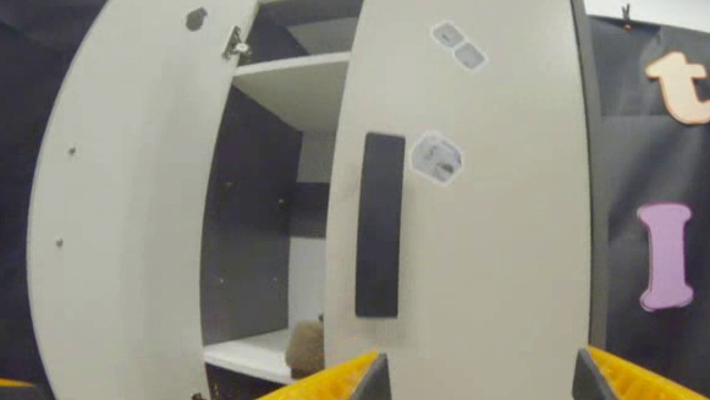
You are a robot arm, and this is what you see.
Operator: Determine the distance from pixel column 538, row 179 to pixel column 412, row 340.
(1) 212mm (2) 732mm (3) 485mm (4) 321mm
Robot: 1
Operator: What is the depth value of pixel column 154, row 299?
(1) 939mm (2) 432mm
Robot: 2
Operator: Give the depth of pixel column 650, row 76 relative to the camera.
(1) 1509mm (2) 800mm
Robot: 2
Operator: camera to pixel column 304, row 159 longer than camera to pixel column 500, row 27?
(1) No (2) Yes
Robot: 2
